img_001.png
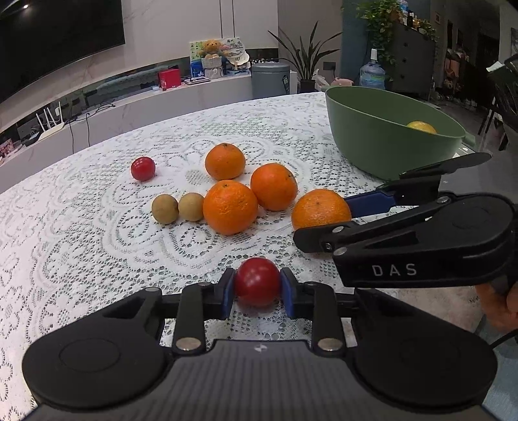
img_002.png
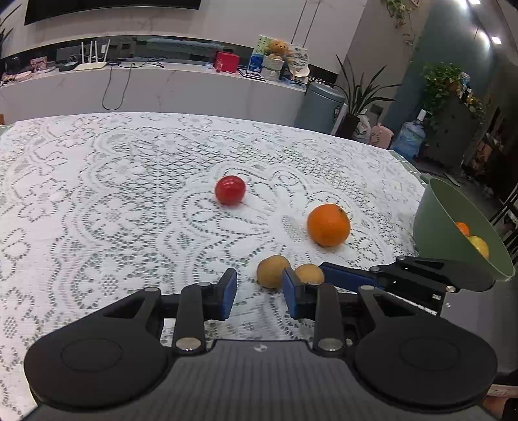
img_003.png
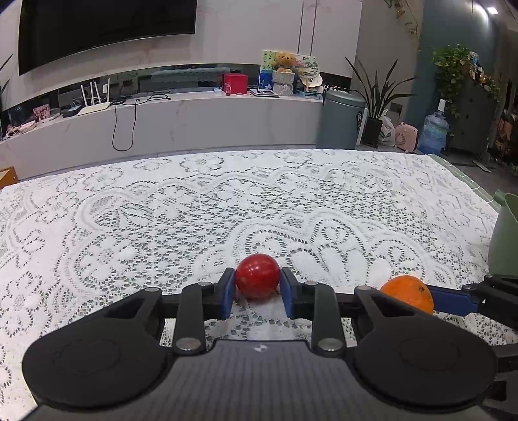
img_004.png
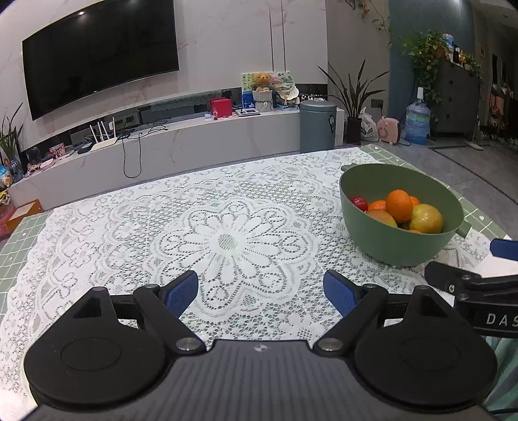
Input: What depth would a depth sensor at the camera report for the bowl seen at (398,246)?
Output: 0.248m
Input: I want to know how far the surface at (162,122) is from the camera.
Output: 1.606m
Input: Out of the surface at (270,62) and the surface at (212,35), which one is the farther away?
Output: the surface at (270,62)
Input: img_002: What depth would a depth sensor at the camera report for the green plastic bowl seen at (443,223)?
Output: 0.217m
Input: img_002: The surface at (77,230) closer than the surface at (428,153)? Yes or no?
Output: yes
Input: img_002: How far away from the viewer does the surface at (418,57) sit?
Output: 1.617m
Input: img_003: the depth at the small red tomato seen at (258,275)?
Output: 0.143m
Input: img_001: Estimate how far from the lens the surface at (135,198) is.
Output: 0.253m
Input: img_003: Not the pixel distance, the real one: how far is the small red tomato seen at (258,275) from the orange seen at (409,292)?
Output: 0.099m
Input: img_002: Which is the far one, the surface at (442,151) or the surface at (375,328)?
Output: the surface at (442,151)
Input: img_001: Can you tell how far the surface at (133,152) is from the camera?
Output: 0.351m
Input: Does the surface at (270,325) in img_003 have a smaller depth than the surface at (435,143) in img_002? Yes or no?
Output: yes
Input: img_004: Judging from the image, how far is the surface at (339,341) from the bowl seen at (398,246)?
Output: 0.233m
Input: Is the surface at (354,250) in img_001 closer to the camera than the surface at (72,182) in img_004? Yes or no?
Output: yes
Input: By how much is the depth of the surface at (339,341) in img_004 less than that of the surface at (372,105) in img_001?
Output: 0.276m
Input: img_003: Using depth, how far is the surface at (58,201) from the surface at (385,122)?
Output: 2.086m
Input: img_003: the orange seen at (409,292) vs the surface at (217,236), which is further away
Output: the surface at (217,236)
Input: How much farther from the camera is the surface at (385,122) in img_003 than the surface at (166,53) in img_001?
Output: 0.382m
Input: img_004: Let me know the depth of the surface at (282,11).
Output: 1.346m
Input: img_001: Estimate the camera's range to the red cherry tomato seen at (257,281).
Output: 0.133m
